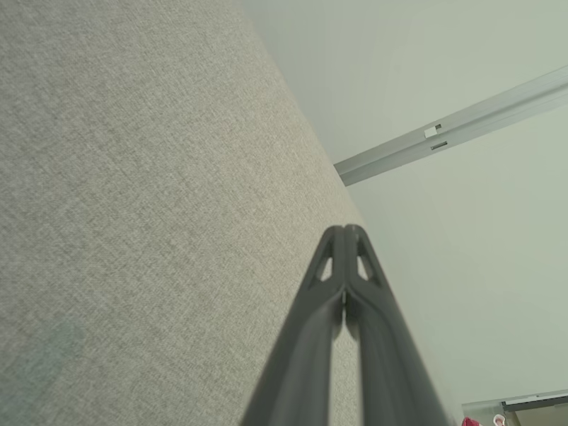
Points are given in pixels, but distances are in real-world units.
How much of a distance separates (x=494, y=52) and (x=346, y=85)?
0.282 metres

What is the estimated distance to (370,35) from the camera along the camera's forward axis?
2.061 feet

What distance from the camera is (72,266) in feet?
0.505

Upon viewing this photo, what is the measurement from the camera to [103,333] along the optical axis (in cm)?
15.5

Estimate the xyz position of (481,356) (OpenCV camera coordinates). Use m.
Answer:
(0.613, 0.446, 0.982)

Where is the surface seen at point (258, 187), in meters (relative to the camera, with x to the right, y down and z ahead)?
(-0.018, -0.021, 0.273)

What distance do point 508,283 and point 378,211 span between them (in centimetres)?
40.2

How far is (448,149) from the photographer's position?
70.5cm

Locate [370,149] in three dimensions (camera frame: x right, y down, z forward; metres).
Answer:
(0.195, -0.145, 0.747)

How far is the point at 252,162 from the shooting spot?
27.8 cm

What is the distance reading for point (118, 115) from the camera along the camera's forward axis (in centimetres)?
19.4

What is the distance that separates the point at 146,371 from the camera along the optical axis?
0.163 m

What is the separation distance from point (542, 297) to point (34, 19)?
3.548 ft

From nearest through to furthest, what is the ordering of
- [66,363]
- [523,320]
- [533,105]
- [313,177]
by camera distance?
[66,363]
[313,177]
[533,105]
[523,320]

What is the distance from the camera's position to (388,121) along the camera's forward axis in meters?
0.702

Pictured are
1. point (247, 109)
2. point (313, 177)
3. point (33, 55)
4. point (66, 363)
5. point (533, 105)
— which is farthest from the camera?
point (533, 105)

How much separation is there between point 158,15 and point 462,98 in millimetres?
592

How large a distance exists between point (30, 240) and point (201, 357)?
95 mm

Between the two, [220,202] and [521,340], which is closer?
[220,202]

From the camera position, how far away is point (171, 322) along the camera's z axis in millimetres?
180

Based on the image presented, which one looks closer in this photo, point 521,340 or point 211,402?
point 211,402

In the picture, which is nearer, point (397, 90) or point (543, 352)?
point (397, 90)

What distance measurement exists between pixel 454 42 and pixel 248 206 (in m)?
0.569
